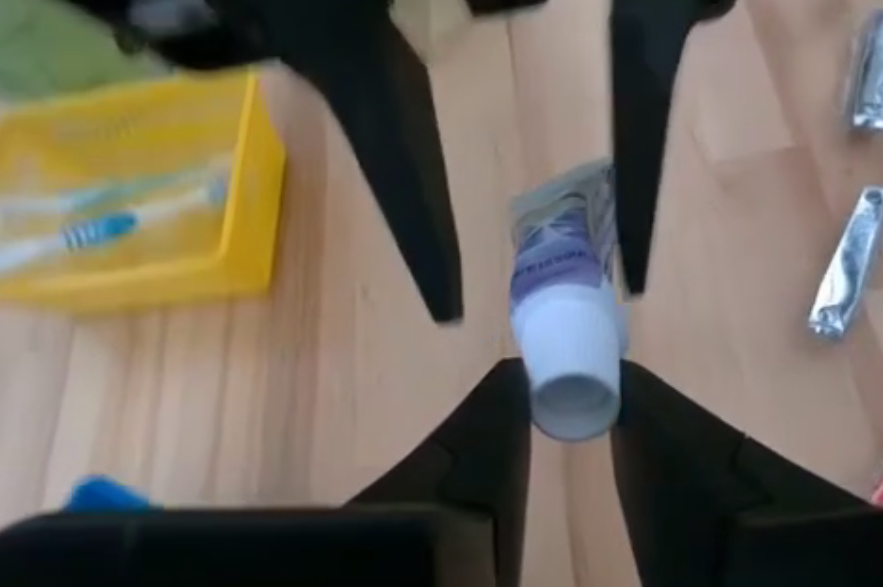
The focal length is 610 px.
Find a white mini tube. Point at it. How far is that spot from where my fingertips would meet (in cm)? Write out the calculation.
Where the fingertips would meet: pixel (571, 394), depth ≈ 11.0 cm
White mini tube: pixel (567, 320), depth ≈ 10.1 cm
Ahead = object depth - fingertip depth = 10.1 - 11.0 = -0.9 cm
Right of the fingertips ≈ -0.1 cm
Down from the fingertips ≈ -1.4 cm
Distance = sqrt(ahead^2 + right^2 + down^2) = sqrt((-0.9)^2 + (-0.1)^2 + (-1.4)^2) = 1.7 cm
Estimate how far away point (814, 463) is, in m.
0.240
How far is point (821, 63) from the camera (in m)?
0.313
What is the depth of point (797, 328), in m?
0.262
